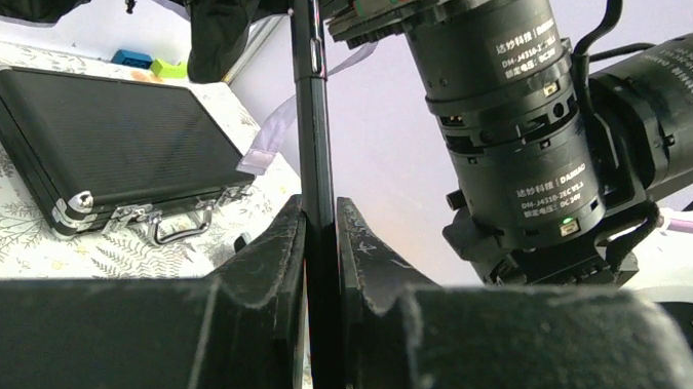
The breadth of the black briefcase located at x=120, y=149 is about 0.305 m.
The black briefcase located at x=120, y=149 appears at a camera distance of 0.508 m.
